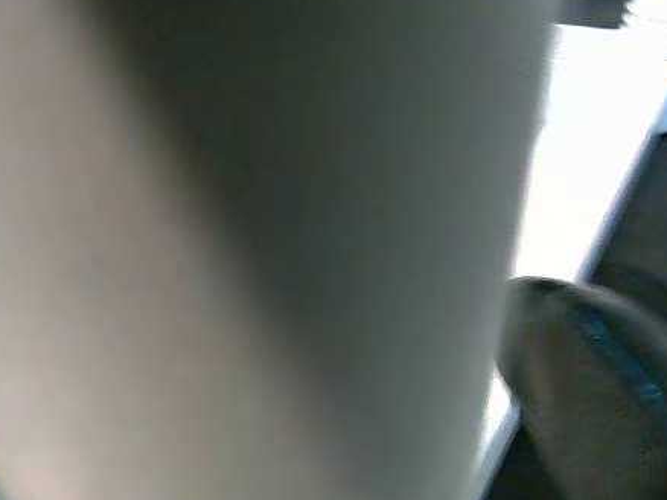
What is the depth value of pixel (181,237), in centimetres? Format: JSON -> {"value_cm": 4.9}
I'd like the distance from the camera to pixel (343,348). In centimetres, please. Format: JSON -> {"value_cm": 7.7}
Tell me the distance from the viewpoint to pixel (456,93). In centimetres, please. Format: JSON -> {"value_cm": 6.6}
